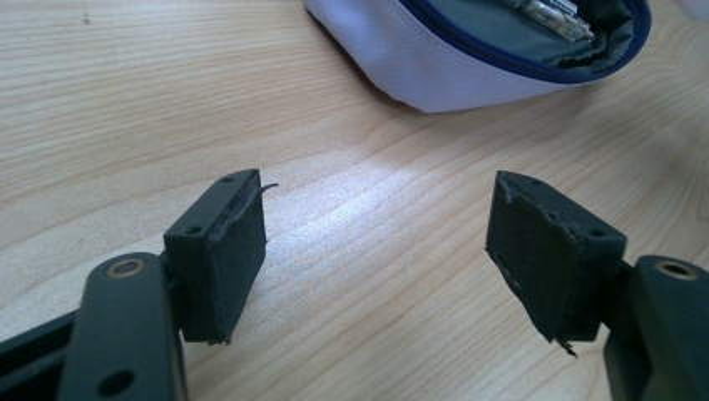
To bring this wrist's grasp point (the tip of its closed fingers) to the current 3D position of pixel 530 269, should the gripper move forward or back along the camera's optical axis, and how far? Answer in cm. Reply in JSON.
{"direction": "back", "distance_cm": 2.8}

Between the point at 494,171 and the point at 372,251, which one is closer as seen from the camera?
the point at 372,251

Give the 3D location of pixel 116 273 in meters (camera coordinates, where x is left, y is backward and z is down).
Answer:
(0.044, -0.067, 0.013)

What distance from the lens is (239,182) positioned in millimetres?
84

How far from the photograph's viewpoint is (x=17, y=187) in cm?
10.3

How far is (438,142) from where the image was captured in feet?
0.563

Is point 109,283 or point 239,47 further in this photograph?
point 239,47

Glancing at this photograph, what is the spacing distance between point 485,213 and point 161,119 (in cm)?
13.6

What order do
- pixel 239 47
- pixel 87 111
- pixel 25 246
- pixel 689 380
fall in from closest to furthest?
1. pixel 689 380
2. pixel 25 246
3. pixel 87 111
4. pixel 239 47

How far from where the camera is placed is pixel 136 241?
108mm

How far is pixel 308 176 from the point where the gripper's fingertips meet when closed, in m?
0.038

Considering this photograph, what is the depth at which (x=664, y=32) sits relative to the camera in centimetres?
35.7

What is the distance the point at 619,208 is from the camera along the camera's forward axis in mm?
197

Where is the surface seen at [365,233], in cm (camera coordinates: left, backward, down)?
(-0.4, -13.5, 1.2)

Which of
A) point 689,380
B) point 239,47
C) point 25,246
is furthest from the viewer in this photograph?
point 239,47

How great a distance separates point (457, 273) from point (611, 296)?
0.249ft

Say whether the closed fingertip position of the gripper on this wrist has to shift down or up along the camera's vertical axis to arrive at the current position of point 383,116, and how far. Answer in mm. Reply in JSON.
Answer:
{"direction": "up", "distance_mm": 34}

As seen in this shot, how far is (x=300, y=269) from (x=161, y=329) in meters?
0.067

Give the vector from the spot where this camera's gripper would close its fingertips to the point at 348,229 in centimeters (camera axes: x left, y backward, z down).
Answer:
(0.7, -2.6, 1.5)

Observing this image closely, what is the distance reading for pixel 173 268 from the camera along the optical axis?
0.069 m

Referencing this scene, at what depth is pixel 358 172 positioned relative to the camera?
0.483ft

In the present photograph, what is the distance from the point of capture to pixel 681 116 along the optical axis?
28.0 centimetres

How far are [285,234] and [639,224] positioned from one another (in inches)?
7.60

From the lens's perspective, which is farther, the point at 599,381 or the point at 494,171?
the point at 494,171

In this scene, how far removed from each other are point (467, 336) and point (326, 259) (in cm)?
5.8

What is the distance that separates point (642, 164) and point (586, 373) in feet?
0.509

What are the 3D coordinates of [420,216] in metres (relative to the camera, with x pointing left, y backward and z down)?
(-0.027, -0.148, 0.006)
